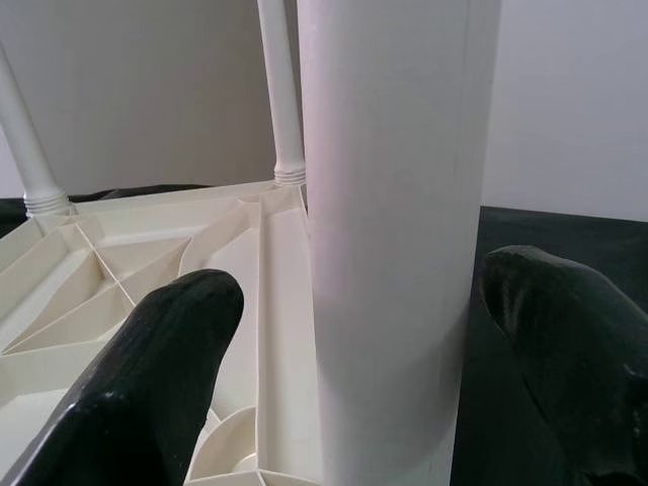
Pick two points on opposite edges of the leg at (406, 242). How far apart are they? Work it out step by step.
Actual span ≈ 3.5 cm
Edge pixels: (310, 242), (475, 242)
Apparent span = 475 − 310 = 165 px
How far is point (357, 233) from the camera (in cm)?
8.1
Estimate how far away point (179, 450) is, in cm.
6.9
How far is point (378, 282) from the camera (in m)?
0.08
